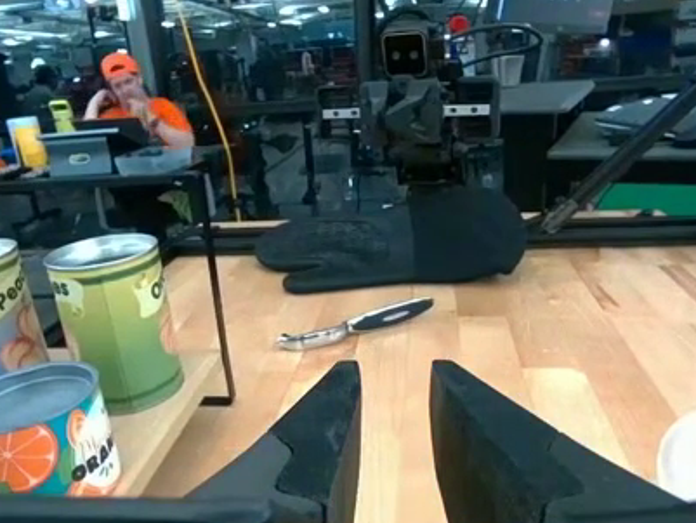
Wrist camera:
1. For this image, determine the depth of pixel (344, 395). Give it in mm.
87 millimetres.
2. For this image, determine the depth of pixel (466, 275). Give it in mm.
634 millimetres.
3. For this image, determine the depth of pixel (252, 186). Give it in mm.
3734 millimetres.
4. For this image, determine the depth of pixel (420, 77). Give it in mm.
579 millimetres.
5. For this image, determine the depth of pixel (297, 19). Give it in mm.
3538 millimetres.
